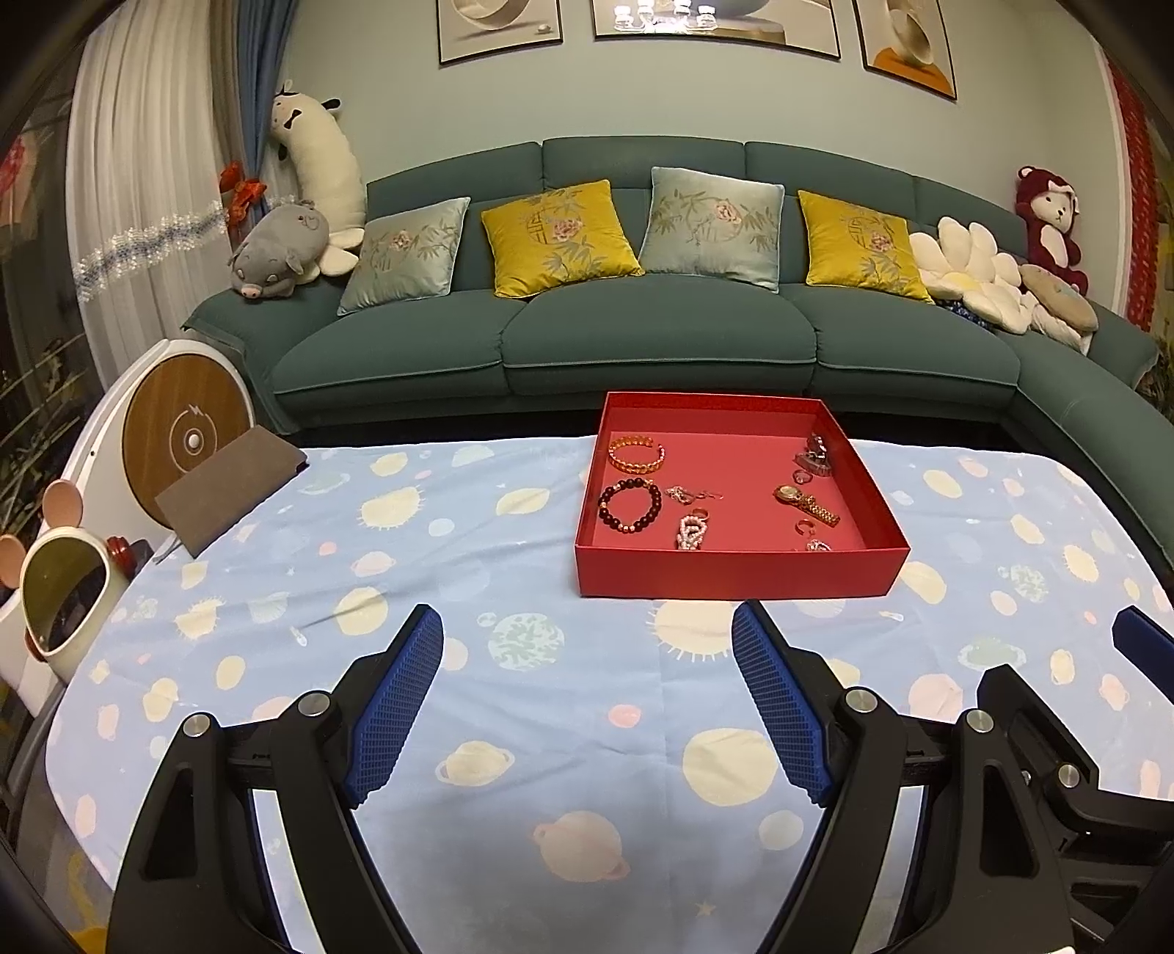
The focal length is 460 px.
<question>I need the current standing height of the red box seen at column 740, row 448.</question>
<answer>Approximately 4.9 cm.</answer>
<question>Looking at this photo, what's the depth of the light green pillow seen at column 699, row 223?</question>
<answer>Approximately 111.7 cm.</answer>
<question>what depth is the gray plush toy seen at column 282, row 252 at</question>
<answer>Approximately 94.6 cm.</answer>
